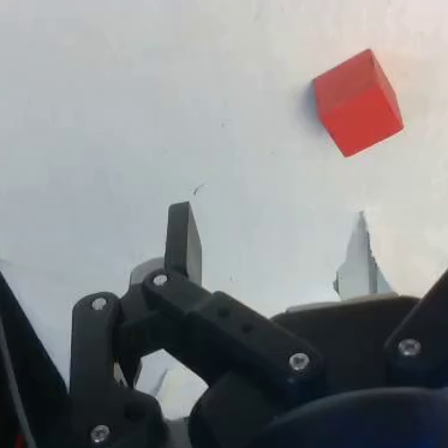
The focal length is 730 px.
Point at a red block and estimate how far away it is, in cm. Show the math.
Pixel: (358, 102)
Edges: (335, 67), (377, 143)
Apparent size = √((377 − 335)² + (143 − 67)²) = 87 px
Real size ≈ 6.7 cm
Distance from the camera = focal length × real size ÷ apparent size = 730 × 6.7 ÷ 87 = 56.2 cm
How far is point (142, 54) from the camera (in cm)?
56.7
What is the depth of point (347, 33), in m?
0.550
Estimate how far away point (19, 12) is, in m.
0.544
